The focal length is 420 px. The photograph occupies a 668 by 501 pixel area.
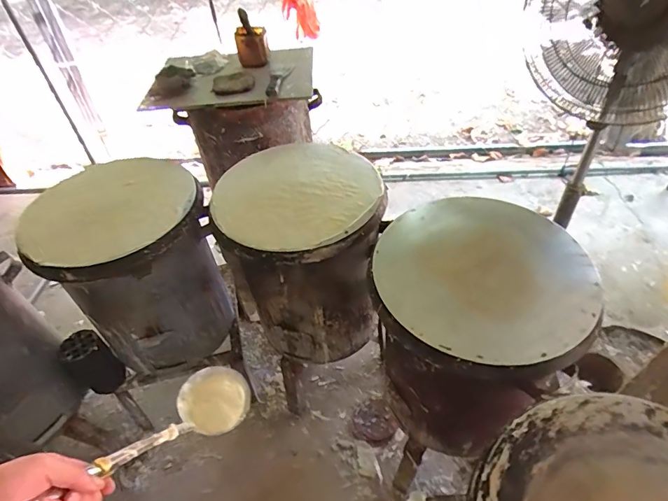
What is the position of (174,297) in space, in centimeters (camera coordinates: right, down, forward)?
(-40.5, 12.0, 106.6)

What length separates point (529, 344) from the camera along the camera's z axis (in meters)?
0.661

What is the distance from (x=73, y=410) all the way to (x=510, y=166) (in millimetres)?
2328

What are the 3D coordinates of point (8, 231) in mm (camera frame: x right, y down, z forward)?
(-1738, -103, 2246)

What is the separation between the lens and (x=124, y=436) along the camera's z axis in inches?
55.42

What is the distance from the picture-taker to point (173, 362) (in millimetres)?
1224

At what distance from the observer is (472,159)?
256.6 centimetres

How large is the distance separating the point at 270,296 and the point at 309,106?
0.614 metres

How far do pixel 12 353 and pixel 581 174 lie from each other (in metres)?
1.582

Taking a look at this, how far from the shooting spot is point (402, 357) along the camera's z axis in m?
0.906

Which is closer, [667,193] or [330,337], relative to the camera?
[330,337]

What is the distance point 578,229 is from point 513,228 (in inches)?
56.20

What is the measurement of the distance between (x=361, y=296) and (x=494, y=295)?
39.8 centimetres

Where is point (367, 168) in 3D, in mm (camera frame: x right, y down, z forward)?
(81, -198, 1022)

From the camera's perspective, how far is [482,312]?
27.91 inches

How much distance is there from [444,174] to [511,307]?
1.802 metres

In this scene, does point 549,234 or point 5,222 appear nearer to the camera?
point 549,234

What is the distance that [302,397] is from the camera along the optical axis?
4.766 feet

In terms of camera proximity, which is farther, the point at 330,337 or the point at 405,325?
the point at 330,337

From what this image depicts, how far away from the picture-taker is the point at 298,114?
4.144 feet

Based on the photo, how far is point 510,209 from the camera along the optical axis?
892 mm

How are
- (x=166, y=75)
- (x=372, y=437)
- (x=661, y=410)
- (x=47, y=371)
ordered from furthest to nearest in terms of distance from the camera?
(x=372, y=437), (x=166, y=75), (x=47, y=371), (x=661, y=410)

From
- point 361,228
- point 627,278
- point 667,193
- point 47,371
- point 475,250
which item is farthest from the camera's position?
point 667,193
